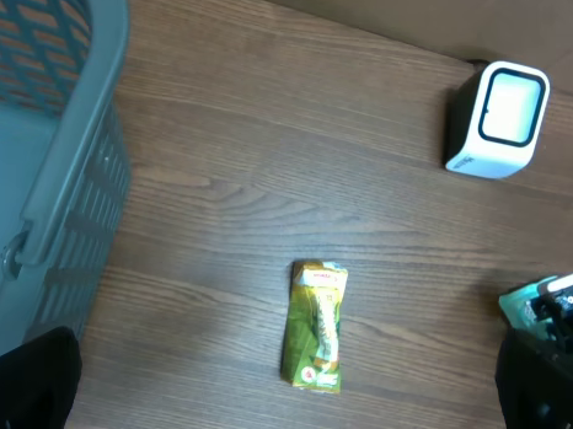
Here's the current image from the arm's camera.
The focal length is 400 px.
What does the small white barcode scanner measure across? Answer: Around 11.0 cm
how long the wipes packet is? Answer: Around 12.9 cm
